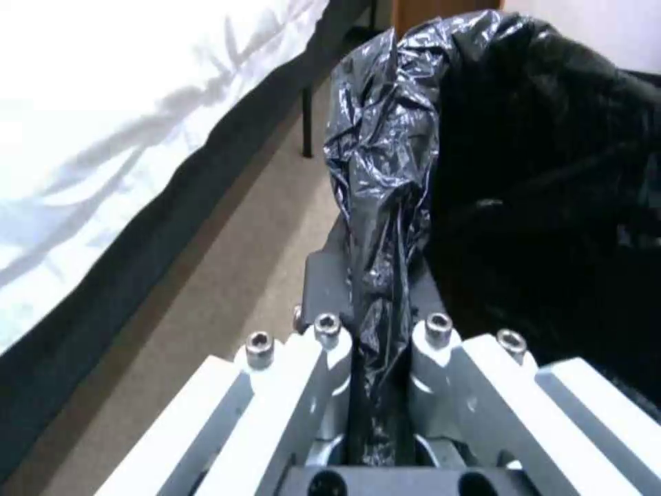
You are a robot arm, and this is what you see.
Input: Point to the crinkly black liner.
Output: (385,171)
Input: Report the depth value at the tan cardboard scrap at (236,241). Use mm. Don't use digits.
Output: Not in frame.
